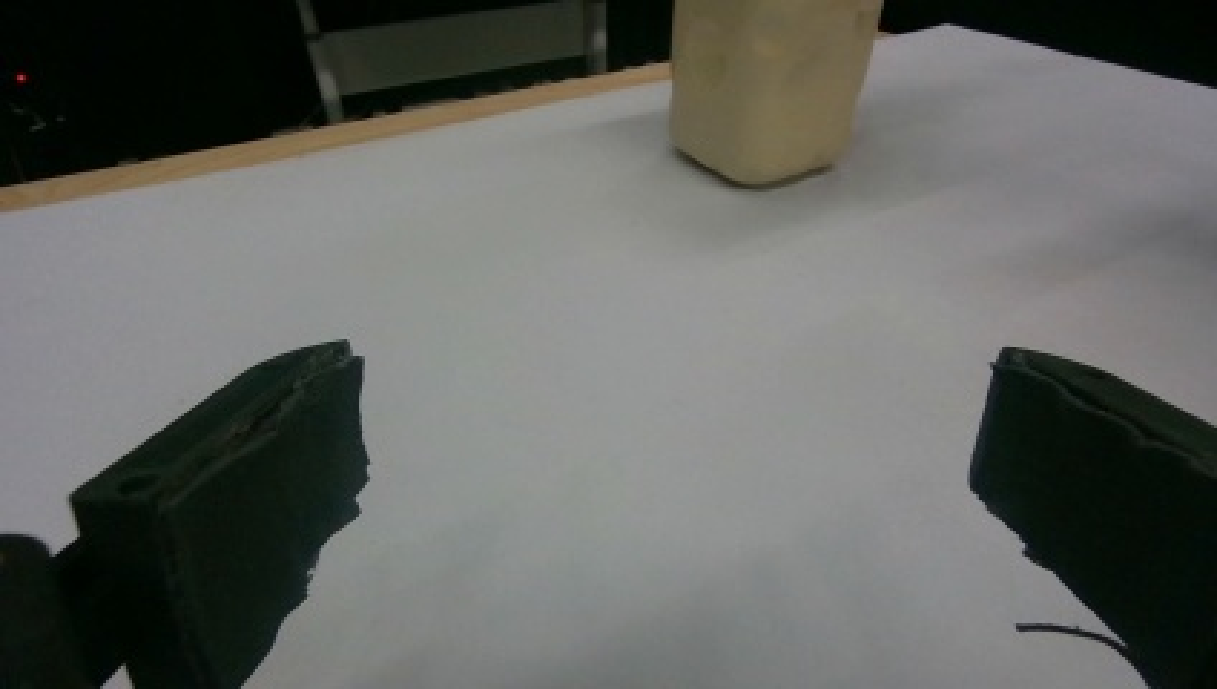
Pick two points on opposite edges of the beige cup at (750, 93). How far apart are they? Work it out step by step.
Real size: about 9.7 cm
Opposite edges: (673, 93), (859, 93)
Size in the image = 859 - 673 = 186 px
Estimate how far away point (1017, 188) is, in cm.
33.7
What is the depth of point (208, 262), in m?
0.28
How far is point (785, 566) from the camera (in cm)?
16.7
